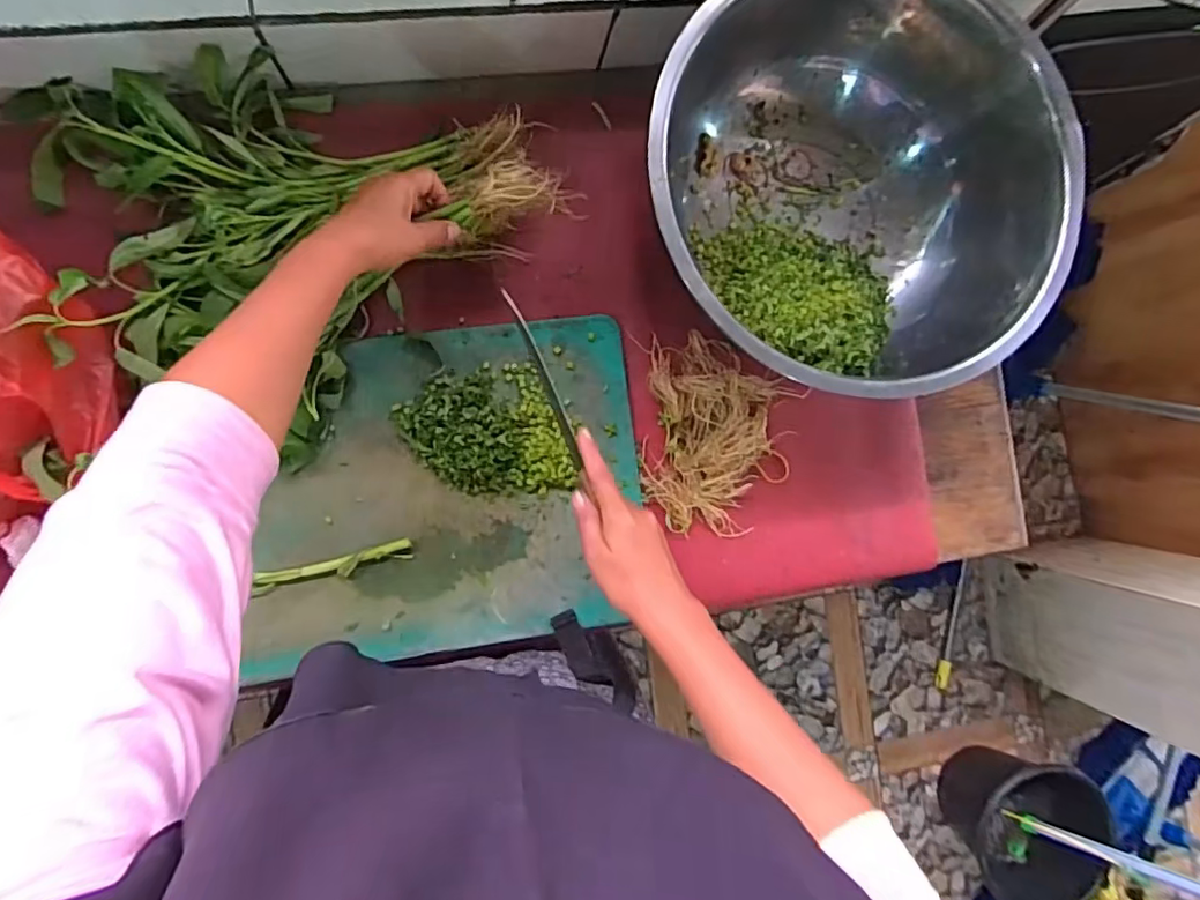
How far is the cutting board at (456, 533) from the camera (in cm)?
61.3
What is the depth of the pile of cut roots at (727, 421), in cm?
65.5
